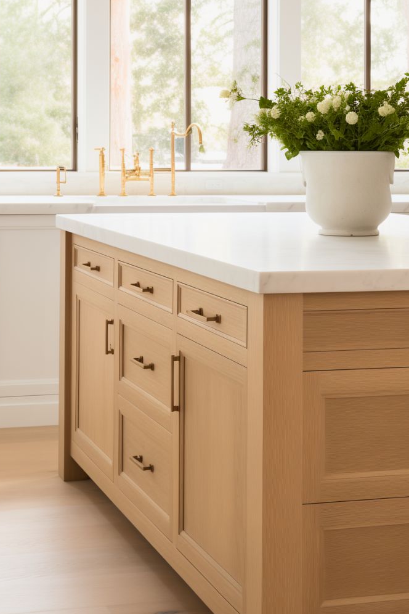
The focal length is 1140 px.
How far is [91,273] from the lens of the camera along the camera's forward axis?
368cm

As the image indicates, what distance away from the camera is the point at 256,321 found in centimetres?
219

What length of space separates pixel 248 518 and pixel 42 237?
2.80m

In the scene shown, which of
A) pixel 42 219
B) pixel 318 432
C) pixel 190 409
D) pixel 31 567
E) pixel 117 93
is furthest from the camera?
pixel 117 93

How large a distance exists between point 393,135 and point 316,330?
0.94 metres

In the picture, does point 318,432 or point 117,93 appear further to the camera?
point 117,93

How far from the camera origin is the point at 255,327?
2.20 meters

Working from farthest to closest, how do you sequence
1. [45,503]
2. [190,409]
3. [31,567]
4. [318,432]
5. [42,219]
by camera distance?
1. [42,219]
2. [45,503]
3. [31,567]
4. [190,409]
5. [318,432]

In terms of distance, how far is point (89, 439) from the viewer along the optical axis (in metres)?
3.75

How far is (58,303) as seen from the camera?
15.6 feet

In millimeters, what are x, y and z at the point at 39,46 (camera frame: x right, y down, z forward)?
(-1168, -1841, 7971)

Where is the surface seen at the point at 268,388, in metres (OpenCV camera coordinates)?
(0.12, 0.15, 2.16)

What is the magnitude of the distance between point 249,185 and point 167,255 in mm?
3261

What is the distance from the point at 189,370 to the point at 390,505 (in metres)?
0.61

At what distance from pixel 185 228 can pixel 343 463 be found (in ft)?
3.88

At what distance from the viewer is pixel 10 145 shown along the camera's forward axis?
26.6 feet

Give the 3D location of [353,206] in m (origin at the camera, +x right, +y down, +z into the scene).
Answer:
(0.40, -0.27, 3.00)

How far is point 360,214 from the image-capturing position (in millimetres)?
3009

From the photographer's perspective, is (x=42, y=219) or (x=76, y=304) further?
(x=42, y=219)

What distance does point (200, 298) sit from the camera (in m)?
2.56

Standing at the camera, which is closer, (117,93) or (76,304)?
(76,304)

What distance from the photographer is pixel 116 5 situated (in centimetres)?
812

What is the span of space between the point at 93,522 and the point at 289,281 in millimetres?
1663
